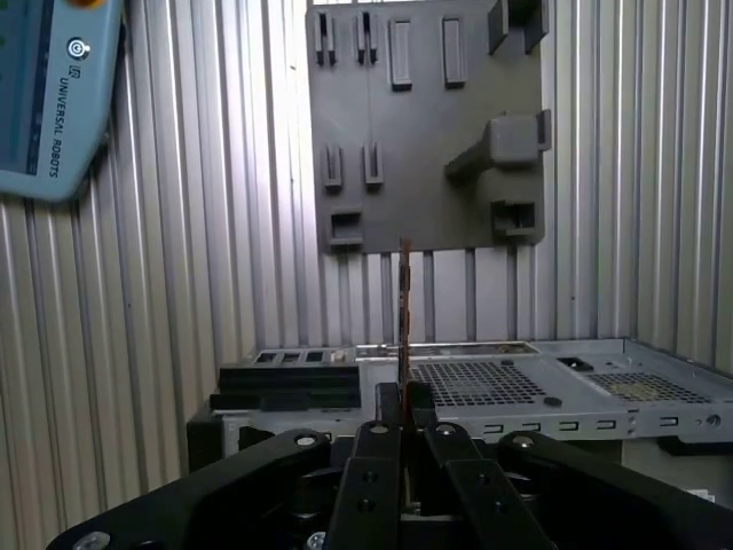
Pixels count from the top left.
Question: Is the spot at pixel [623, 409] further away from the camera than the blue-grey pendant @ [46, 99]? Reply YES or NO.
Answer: NO

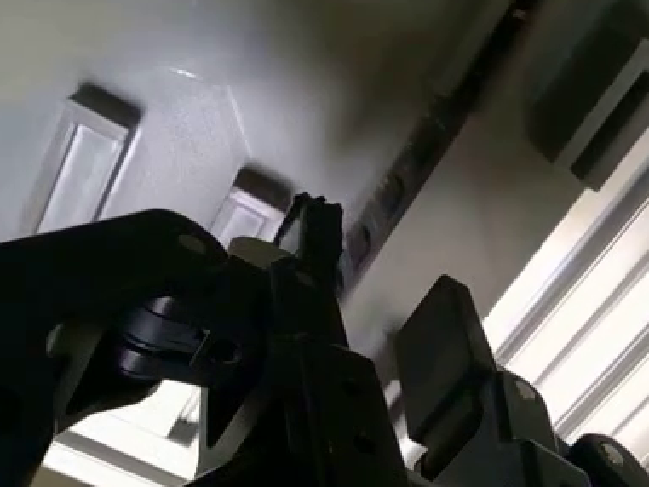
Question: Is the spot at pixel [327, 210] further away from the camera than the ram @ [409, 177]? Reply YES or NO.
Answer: NO

